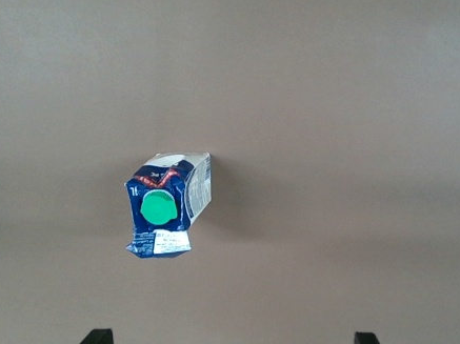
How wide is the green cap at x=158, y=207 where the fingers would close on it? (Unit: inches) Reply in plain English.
The real-world width of the green cap at x=158, y=207 is close to 1.4 inches.

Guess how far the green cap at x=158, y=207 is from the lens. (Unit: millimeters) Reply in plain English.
The green cap at x=158, y=207 is at a depth of 388 millimeters.

